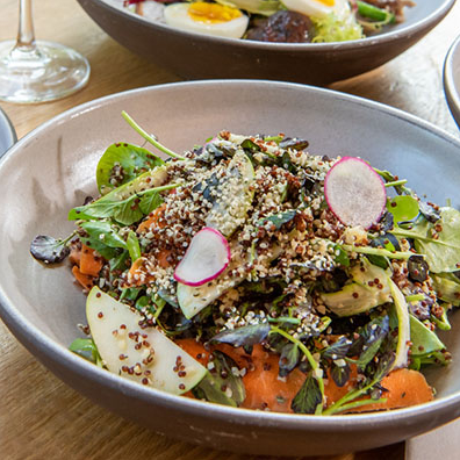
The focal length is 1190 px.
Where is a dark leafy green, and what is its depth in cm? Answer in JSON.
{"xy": [123, 164], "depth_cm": 51.4}
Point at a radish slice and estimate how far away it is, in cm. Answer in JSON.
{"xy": [354, 193], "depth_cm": 47.2}
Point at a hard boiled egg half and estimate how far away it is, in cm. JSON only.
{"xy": [207, 19], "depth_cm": 65.7}
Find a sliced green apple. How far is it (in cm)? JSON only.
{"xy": [138, 347], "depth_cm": 43.5}
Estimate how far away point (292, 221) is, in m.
0.46
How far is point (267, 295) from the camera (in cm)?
45.5
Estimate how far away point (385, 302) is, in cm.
44.6
